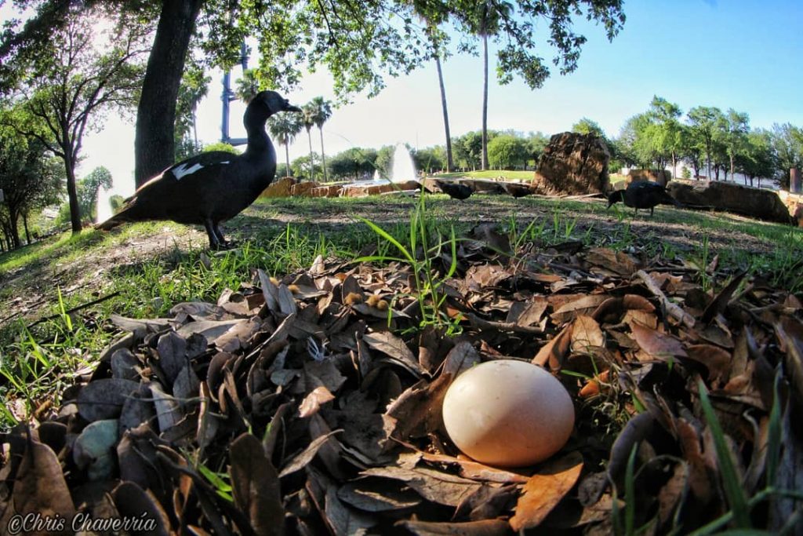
Q1. Find out if the distant bird seen at (x=210, y=179) is farther than 1000 mm from the camera
A1. yes

Q2. Q: distance between pixel (x=392, y=437) and the distant bird seen at (x=210, y=179)? Report lengths in mm. Use a full sentence.
A2. As the crow flies, pixel (x=392, y=437) to the distant bird seen at (x=210, y=179) is 1068 mm.

Q3. How far is pixel (x=668, y=355) from pixel (x=245, y=178)? Report lengths in mm. Use a full sentence.
A3. The vector from pixel (x=668, y=355) to pixel (x=245, y=178) has a length of 1198 mm.

